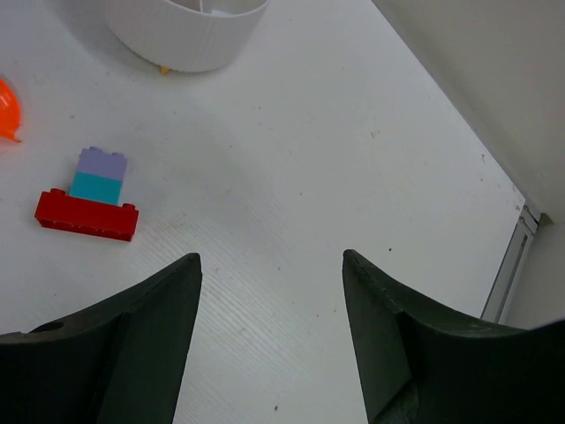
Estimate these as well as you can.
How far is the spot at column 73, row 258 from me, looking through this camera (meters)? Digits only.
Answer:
0.262
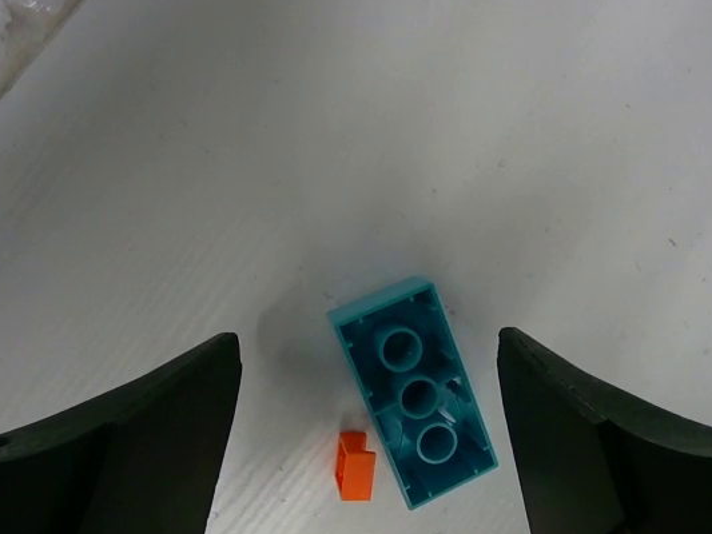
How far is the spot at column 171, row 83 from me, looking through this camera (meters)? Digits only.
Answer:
0.157
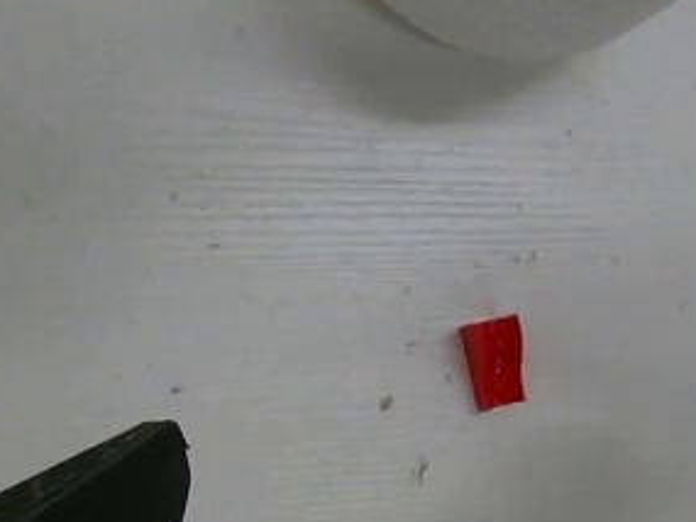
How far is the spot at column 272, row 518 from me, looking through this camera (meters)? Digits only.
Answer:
0.321
